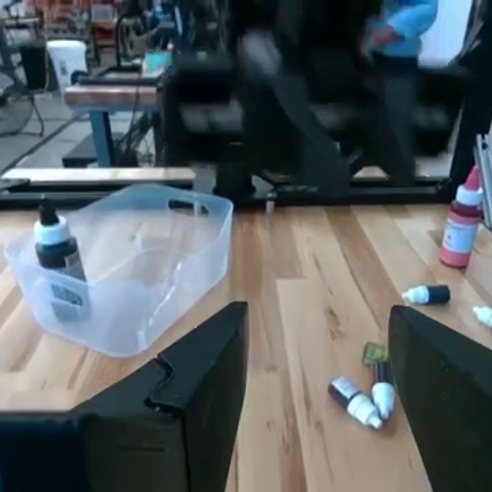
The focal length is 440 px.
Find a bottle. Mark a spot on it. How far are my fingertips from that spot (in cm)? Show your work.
Where the fingertips would meet: at (328, 327), depth ~ 11.0 cm
Bottle: at (465, 212), depth ~ 51.4 cm
Forward = object depth - fingertip depth = 51.4 - 11.0 = 40.4 cm
Right of the fingertips ~ 19.7 cm
Down from the fingertips ~ -6.2 cm
Distance = sqrt(forward**2 + right**2 + down**2) = sqrt(40.4**2 + 19.7**2 + (-6.2)**2) = 45.4 cm
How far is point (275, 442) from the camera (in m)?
0.320
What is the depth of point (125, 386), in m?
0.066
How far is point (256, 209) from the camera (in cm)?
69.0
